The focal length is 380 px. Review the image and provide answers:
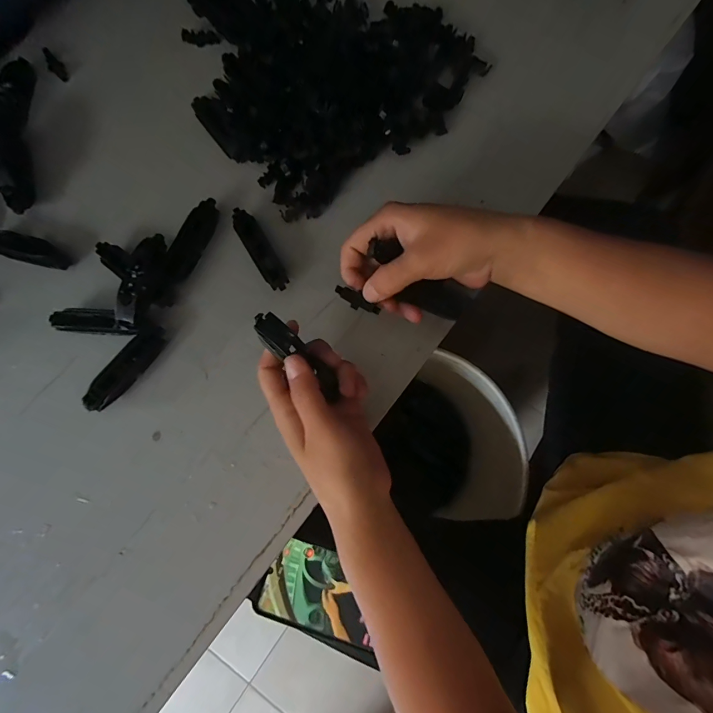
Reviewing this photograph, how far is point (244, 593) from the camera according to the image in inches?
11.34

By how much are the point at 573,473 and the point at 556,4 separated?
1.629ft

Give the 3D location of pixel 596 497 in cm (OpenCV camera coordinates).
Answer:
(24.1, 14.2, 38.2)

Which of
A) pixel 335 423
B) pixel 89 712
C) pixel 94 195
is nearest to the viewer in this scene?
pixel 335 423

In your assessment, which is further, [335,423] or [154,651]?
[154,651]

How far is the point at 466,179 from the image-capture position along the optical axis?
35.1 centimetres

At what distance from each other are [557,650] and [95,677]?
348 millimetres

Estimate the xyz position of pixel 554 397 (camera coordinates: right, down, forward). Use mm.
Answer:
(258, 53, 497)

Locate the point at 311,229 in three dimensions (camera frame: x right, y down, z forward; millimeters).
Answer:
(-40, -115, 343)

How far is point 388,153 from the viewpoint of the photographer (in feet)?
1.137

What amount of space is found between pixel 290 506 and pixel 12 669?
228 mm

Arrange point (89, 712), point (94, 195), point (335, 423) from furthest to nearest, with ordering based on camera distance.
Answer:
point (94, 195) → point (89, 712) → point (335, 423)

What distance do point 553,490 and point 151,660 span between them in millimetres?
408

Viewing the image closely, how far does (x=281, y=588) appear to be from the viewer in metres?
0.385

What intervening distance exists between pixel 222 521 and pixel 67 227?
0.968 ft

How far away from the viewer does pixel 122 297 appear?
0.969 feet

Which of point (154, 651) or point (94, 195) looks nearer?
point (154, 651)

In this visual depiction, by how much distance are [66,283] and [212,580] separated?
0.272 m

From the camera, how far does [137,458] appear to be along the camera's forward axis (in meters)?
0.306

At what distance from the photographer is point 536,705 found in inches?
13.99

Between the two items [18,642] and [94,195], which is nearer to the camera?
[18,642]

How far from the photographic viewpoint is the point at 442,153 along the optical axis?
0.352m

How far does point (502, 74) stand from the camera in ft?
1.205
